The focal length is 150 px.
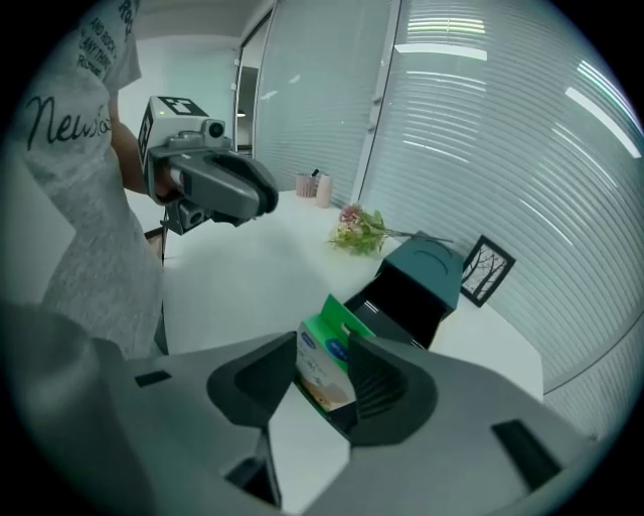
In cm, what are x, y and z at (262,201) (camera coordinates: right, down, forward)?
(-5.1, -4.6, 11.6)

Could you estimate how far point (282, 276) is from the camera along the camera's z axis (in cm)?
30.3

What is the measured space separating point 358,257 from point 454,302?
234 millimetres

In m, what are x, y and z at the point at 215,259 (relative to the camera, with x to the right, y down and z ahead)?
(-0.250, 0.006, 0.310)

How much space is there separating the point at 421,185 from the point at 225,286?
0.565m

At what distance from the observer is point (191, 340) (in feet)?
0.573

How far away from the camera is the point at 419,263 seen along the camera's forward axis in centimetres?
27.9

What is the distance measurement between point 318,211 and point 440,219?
16.60 inches

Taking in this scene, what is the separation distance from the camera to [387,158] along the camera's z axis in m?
0.425

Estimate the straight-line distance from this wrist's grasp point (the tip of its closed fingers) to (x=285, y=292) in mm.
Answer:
180

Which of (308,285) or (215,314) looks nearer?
(215,314)

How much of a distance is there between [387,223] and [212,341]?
57.6 centimetres

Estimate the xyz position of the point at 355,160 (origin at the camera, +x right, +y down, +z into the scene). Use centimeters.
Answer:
(12.1, -36.0, 50.5)

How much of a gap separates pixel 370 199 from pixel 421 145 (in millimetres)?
247

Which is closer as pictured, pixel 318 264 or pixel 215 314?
pixel 215 314

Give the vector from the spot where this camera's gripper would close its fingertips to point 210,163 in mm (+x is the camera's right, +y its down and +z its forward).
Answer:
(-92, -135, -4)

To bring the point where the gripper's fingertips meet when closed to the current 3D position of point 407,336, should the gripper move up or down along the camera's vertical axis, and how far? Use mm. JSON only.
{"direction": "down", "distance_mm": 92}

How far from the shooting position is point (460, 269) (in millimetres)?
286

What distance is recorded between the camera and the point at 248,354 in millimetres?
61

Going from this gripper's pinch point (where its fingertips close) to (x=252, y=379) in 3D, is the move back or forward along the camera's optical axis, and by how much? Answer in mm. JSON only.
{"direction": "back", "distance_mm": 55}

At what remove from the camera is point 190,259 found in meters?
0.296

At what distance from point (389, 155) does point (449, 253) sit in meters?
0.350

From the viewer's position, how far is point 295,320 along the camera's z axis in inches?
9.23

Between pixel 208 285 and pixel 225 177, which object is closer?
pixel 225 177

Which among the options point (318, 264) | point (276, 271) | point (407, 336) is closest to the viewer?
point (407, 336)

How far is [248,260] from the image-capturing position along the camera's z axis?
0.324 meters

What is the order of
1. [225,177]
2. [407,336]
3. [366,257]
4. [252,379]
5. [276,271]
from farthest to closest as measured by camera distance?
1. [366,257]
2. [276,271]
3. [407,336]
4. [225,177]
5. [252,379]
